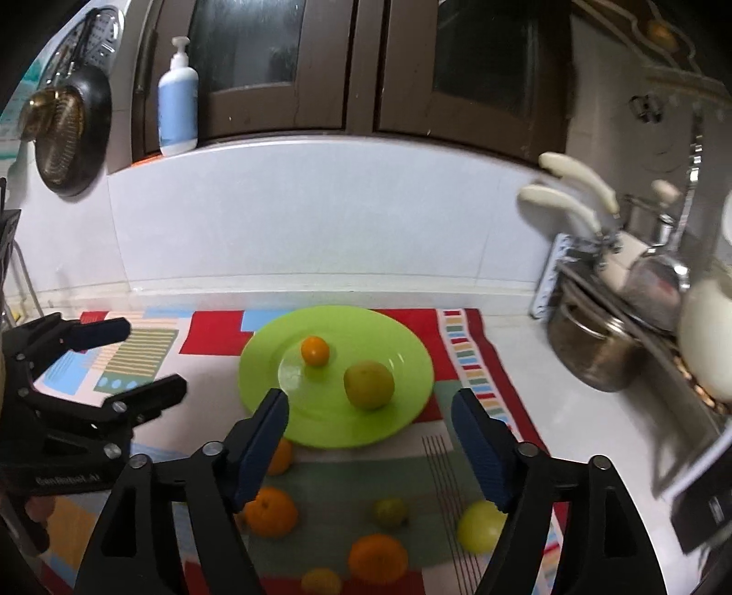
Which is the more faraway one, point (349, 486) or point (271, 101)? point (271, 101)
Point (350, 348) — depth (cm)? about 35.0cm
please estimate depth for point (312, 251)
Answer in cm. about 37.2cm
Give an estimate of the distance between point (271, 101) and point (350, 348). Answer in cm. about 36.6cm
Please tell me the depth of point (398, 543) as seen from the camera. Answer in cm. about 14.9cm
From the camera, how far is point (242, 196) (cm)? about 31.5cm
